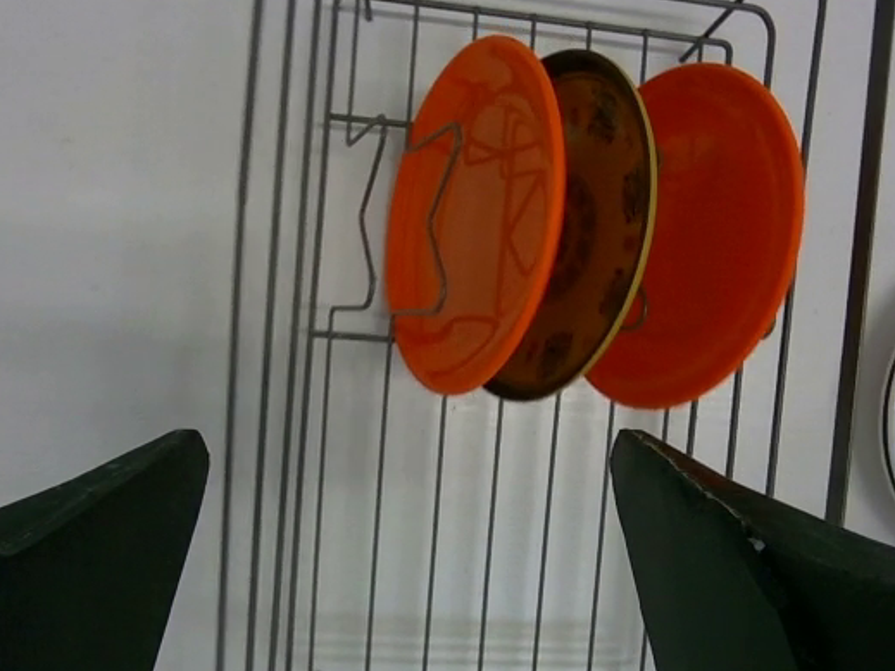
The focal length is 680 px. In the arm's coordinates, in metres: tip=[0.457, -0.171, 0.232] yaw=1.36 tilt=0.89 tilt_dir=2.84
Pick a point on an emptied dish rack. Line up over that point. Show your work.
Emptied dish rack: at (444, 597)
Spot straight below the gripper: (378, 401)
Offset right in the picture: about 0.035 m
Offset up in the picture: about -0.110 m
Picture right, in the arm's axes = (cos(yaw), sin(yaw)) = (cos(1.36), sin(1.36)) = (0.209, 0.978)
Picture up, in the arm's axes = (-sin(yaw), cos(yaw)) = (-0.978, 0.209)
Move = offset right * picture right + offset up * picture up = 0.035 * (0.209, 0.978) + (-0.110) * (-0.978, 0.209) = (0.115, 0.011) m
Target = tip + move = (0.457, -0.171) + (0.115, 0.011) = (0.572, -0.160) m
Distance to move = sqrt(0.115^2 + 0.011^2) = 0.116 m
Lined up to begin with (within 0.02 m)? 0.116 >= 0.02, so no
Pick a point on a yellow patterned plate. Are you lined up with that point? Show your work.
Yellow patterned plate: at (607, 131)
Spot straight below the gripper: (378, 401)
Offset right in the picture: about 0.088 m
Offset up in the picture: about 0.109 m
Picture right, in the arm's axes = (cos(yaw), sin(yaw)) = (cos(1.36), sin(1.36)) = (0.209, 0.978)
Picture up, in the arm's axes = (-sin(yaw), cos(yaw)) = (-0.978, 0.209)
Move = offset right * picture right + offset up * picture up = 0.088 * (0.209, 0.978) + 0.109 * (-0.978, 0.209) = (-0.088, 0.109) m
Target = tip + move = (0.457, -0.171) + (-0.088, 0.109) = (0.369, -0.062) m
Distance to move = sqrt((-0.088)^2 + 0.109^2) = 0.140 m
Lined up (within 0.02 m)? 0.140 >= 0.02, so no
